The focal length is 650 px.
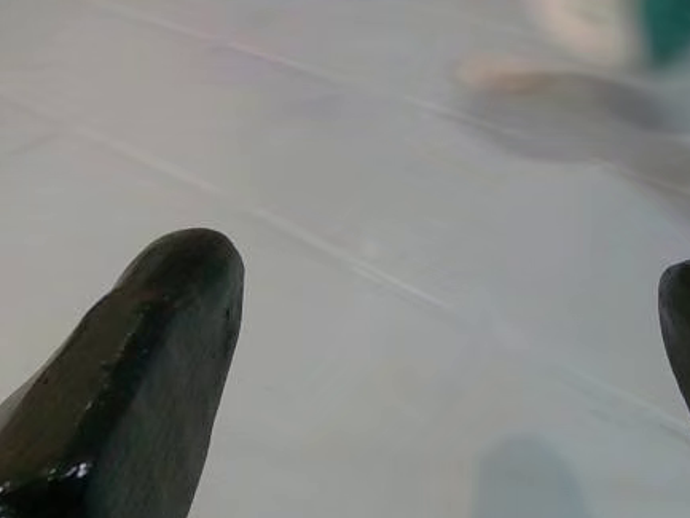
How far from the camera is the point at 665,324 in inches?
3.90

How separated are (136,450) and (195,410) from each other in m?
0.02

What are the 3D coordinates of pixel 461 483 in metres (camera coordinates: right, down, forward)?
(0.027, 0.051, 0.148)

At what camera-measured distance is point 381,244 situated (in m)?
0.22

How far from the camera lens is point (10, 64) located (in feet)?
1.16

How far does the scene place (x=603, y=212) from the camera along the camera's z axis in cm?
22.2

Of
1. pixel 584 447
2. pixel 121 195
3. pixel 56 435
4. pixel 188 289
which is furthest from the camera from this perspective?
pixel 121 195

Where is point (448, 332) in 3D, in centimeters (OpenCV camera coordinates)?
(3.0, 2.1, 18.4)

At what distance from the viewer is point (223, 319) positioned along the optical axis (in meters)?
0.10

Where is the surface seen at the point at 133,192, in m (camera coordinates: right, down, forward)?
(-0.078, -0.025, 0.249)

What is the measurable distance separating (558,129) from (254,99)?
0.14m

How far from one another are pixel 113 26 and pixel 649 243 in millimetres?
331

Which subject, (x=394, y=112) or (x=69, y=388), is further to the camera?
(x=394, y=112)

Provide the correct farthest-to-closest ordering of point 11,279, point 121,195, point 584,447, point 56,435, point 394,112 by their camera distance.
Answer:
1. point 394,112
2. point 121,195
3. point 11,279
4. point 584,447
5. point 56,435

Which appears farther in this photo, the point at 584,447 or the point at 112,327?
the point at 584,447

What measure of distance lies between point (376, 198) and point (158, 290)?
0.16 metres

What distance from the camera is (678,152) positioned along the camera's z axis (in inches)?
9.82

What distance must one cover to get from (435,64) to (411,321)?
0.588 feet

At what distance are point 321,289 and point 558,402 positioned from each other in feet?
0.26

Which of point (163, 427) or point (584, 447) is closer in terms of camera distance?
point (163, 427)

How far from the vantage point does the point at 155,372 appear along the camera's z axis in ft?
0.23

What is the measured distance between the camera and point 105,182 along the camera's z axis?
0.838ft

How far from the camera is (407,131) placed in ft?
0.90
